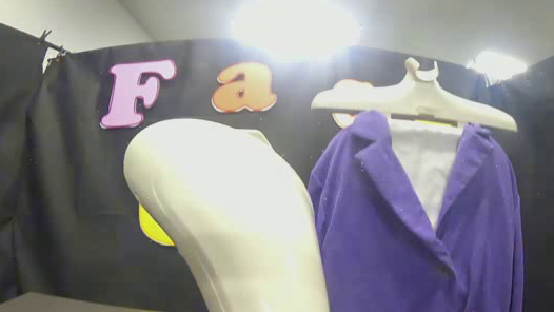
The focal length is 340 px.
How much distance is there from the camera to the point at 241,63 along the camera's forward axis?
4.153 ft

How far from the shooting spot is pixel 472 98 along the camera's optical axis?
1.258m

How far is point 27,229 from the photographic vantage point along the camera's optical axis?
0.925m

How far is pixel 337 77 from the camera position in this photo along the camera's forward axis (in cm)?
124.4

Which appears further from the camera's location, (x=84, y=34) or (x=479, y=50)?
(x=479, y=50)

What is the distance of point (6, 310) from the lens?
46.8 centimetres

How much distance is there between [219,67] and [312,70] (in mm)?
335

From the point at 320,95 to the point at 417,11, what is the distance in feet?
8.431

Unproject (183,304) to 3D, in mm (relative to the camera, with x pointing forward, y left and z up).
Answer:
(996, 314, -537)

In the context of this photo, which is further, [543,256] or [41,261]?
[41,261]

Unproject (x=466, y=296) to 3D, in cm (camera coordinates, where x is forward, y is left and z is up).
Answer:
(42.8, -29.4, -22.6)

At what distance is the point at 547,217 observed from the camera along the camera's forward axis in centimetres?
80.0

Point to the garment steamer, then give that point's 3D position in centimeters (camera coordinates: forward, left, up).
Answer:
(255, 305), at (9.6, 0.7, -5.2)

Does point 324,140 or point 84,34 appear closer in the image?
point 324,140

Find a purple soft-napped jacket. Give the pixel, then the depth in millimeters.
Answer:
(435, 281), 444 millimeters

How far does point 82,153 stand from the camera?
105.2 cm

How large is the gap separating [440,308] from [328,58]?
1.097m

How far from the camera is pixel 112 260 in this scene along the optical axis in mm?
983

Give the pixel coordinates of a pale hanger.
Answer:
(412, 102)

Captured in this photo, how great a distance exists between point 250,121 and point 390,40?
2.479m
